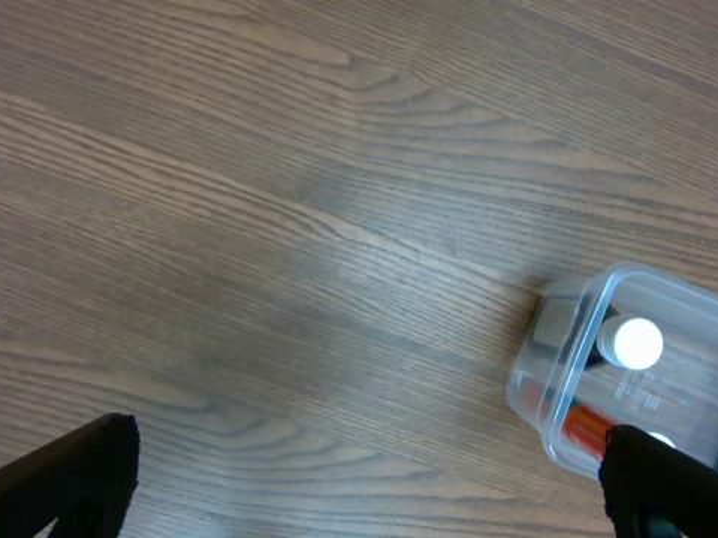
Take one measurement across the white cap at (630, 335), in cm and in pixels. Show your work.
Actual size ≈ 2.8 cm
Edge pixels: (626, 366), (633, 317)
Size in pixels = √((633 - 626)² + (366 - 317)²) = 49 px
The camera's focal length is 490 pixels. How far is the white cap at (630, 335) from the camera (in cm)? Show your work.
Distance = focal length × actual size / size in pixels = 490 × 2.8 / 49 = 28.0 cm
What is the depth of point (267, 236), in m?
0.364
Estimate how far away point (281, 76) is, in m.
0.366
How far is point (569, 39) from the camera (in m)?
0.392
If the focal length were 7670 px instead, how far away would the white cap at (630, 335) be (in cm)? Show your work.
Distance = focal length × actual size / size in pixels = 7670 × 2.8 / 49 = 438.3 cm
